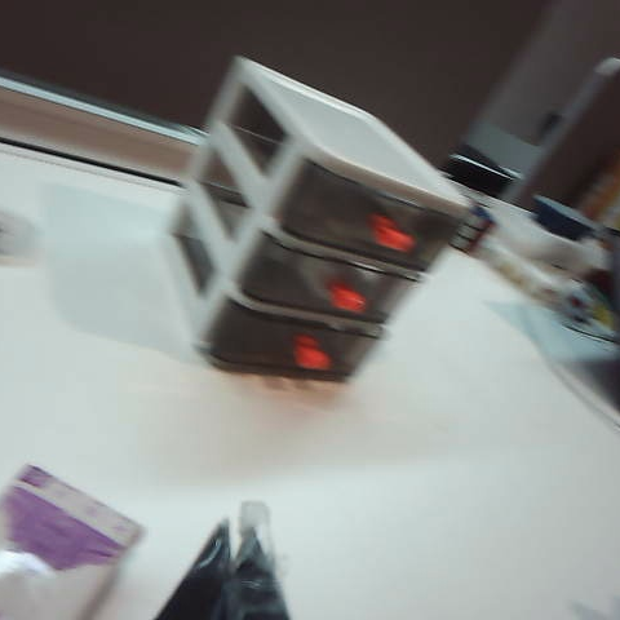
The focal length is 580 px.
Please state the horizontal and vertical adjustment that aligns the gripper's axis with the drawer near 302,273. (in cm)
Shift 1.2 cm to the right and 7.7 cm down.
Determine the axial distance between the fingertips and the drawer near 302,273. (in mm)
Looks like 268 mm.
